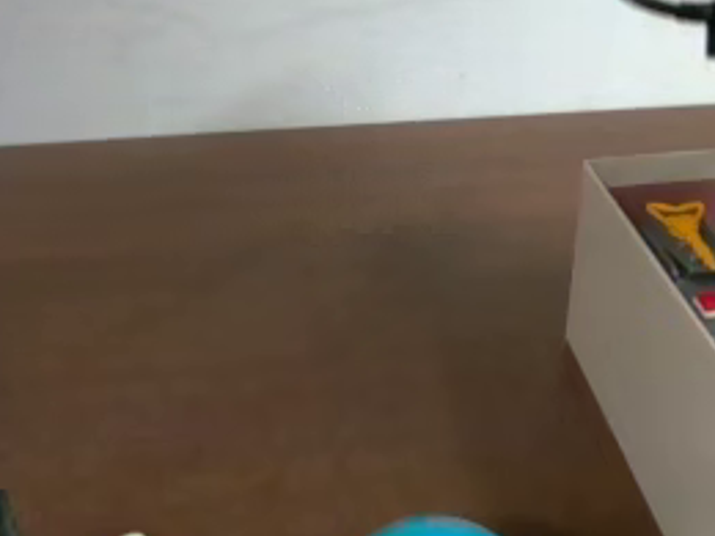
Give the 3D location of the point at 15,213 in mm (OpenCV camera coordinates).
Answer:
(-194, -32, 535)

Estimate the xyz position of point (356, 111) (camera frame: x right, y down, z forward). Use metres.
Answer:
(0.000, -0.111, 0.628)

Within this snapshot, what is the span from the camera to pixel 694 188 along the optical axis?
369mm

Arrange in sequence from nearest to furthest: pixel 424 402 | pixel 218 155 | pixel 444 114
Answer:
1. pixel 424 402
2. pixel 218 155
3. pixel 444 114

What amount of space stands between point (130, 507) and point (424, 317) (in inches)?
6.29

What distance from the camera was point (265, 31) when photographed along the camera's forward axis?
1.941 ft

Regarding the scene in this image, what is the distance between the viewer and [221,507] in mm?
337

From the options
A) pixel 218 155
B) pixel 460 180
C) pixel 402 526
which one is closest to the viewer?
pixel 402 526

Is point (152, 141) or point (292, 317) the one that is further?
point (152, 141)

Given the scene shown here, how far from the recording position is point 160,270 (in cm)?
47.4

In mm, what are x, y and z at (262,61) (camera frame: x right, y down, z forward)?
(-62, -139, 603)

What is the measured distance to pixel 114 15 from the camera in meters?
0.58

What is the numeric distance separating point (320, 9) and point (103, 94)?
154mm

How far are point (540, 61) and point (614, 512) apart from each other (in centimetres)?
38.2

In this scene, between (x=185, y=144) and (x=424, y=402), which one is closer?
(x=424, y=402)

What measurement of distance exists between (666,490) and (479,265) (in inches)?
7.42

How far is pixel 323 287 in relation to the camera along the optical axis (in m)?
0.46

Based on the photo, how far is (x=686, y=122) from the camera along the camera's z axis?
62.4 cm

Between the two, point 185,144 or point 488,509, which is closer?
point 488,509

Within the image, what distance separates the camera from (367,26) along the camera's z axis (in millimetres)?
596

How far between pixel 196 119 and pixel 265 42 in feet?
0.24

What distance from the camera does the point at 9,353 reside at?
1.378 ft

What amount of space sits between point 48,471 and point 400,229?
0.23 meters
